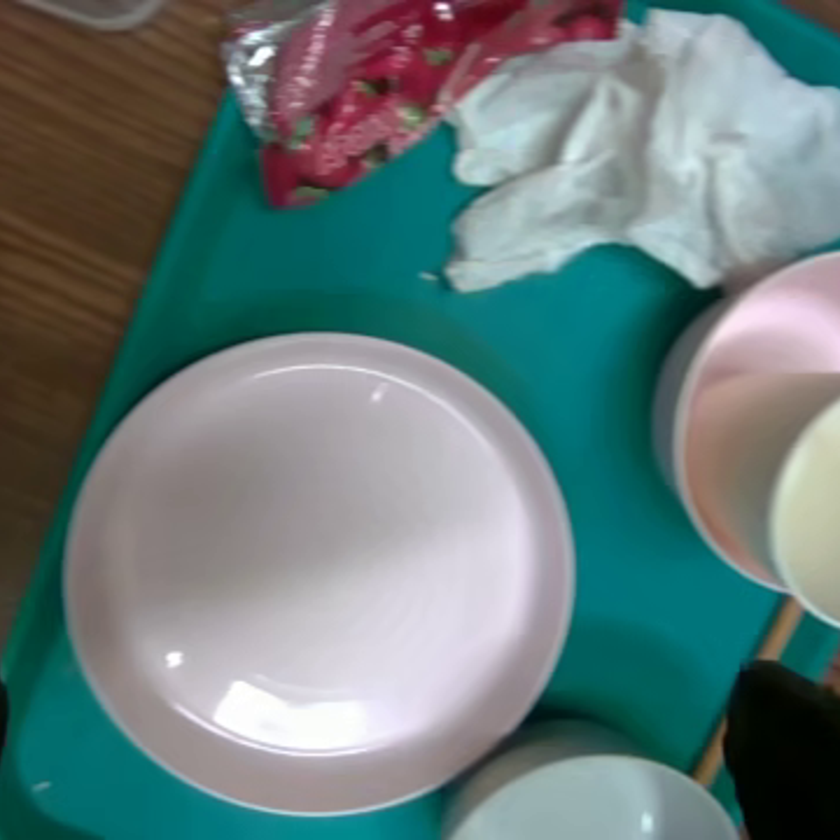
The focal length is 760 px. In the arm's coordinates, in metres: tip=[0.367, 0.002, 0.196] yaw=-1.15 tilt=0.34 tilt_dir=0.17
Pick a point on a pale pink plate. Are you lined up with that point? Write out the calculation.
Pale pink plate: at (323, 544)
Going straight down, the gripper lands at: (321, 444)
Offset right in the picture ≈ 0.001 m
Offset up in the picture ≈ -0.040 m
Picture right, in the arm's axes = (cos(yaw), sin(yaw)) = (cos(-1.15), sin(-1.15)) = (0.408, -0.913)
Picture up, in the arm's axes = (-sin(yaw), cos(yaw)) = (0.913, 0.408)
Move = offset right × picture right + offset up × picture up = 0.001 × (0.408, -0.913) + (-0.040) × (0.913, 0.408) = (-0.036, -0.017) m
Target = tip + move = (0.367, 0.002) + (-0.036, -0.017) = (0.331, -0.015) m
Length of the move = √((-0.036)² + (-0.017)²) = 0.040 m
Lined up (within 0.02 m)? 0.040 ≥ 0.02, so no
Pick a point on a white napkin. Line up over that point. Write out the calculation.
White napkin: at (649, 141)
Going straight down, the gripper lands at: (321, 444)
Offset right in the picture ≈ 0.109 m
Offset up in the picture ≈ 0.108 m
Picture right, in the arm's axes = (cos(yaw), sin(yaw)) = (cos(-1.15), sin(-1.15)) = (0.408, -0.913)
Picture up, in the arm's axes = (-sin(yaw), cos(yaw)) = (0.913, 0.408)
Move = offset right × picture right + offset up × picture up = 0.109 × (0.408, -0.913) + 0.108 × (0.913, 0.408) = (0.143, -0.055) m
Target = tip + move = (0.367, 0.002) + (0.143, -0.055) = (0.510, -0.053) m
Length of the move = √(0.143² + (-0.055)²) = 0.153 m
Lined up to begin with (within 0.02 m)? 0.153 ≥ 0.02, so no
